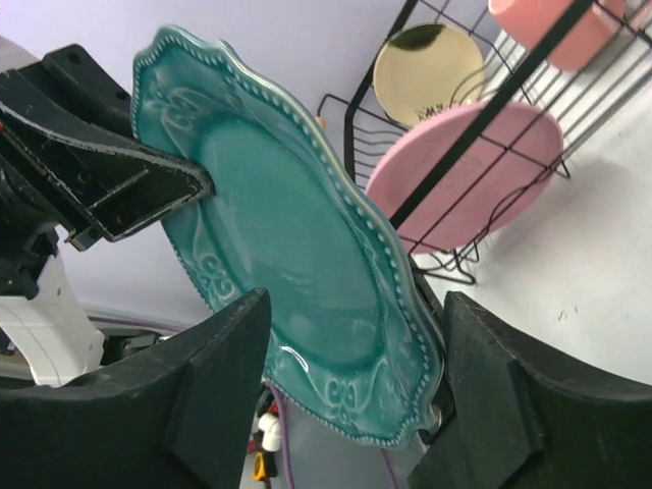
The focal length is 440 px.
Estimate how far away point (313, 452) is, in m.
0.761
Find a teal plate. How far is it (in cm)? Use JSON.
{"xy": [290, 234], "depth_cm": 20.6}
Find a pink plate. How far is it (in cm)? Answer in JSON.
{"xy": [417, 152], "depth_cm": 36.0}
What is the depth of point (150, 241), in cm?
73.4
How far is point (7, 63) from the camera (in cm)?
24.2
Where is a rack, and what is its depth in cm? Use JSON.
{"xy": [582, 97], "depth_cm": 44.8}
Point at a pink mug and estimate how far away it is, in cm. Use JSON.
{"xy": [597, 31], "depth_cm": 40.3}
